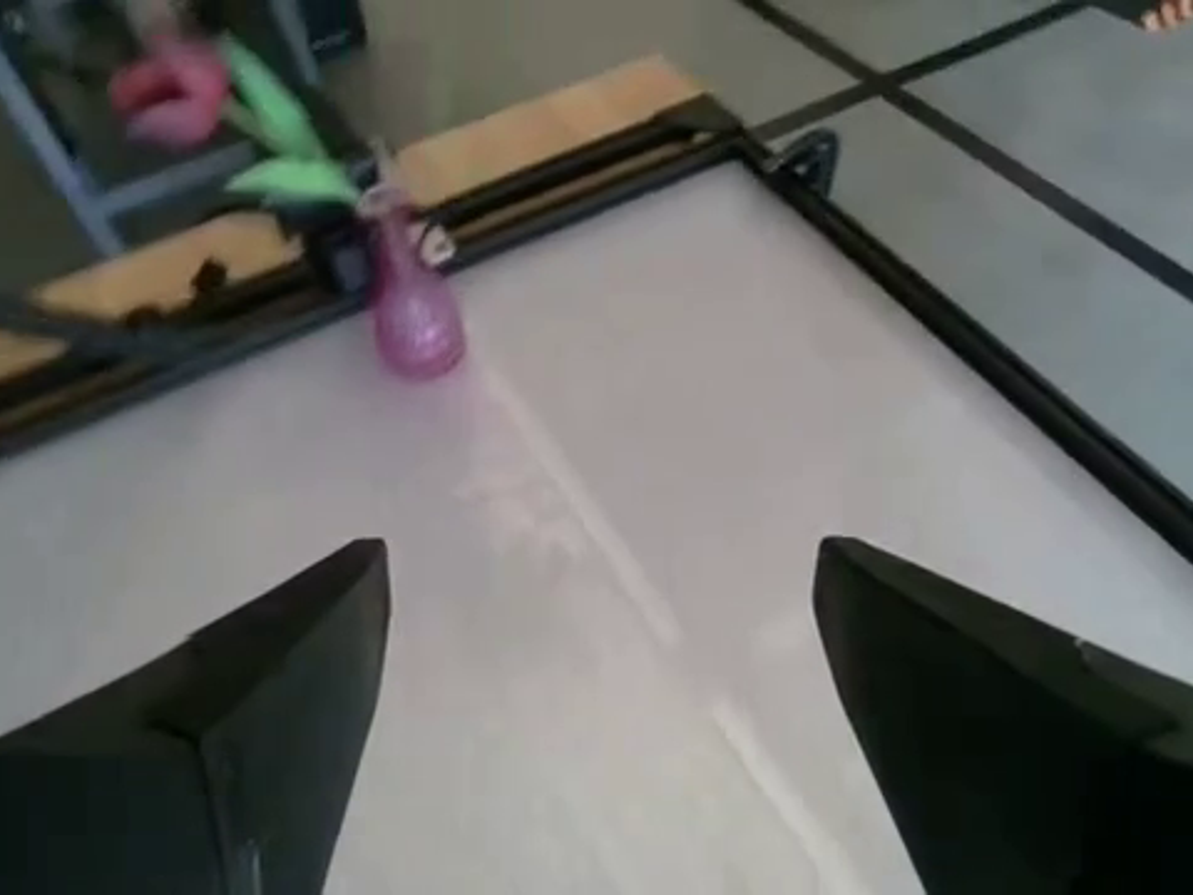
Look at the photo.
- Would pulling the purple vase to the left bring it closer to the centre of the photo?
- no
- Panning which way, right or left, would bring the purple vase through the centre of the view before it exits?
- left
